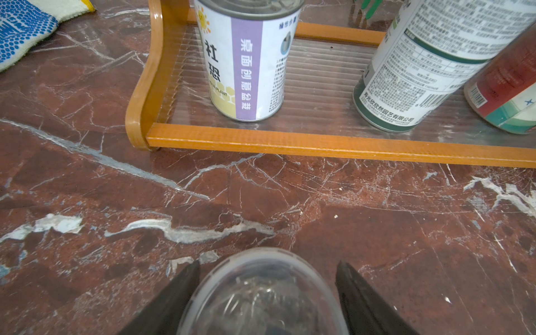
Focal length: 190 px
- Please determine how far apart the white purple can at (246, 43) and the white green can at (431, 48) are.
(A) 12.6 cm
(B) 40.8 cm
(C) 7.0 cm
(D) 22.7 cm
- (A) 12.6 cm
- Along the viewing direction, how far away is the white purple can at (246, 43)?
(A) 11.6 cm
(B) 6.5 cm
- (A) 11.6 cm
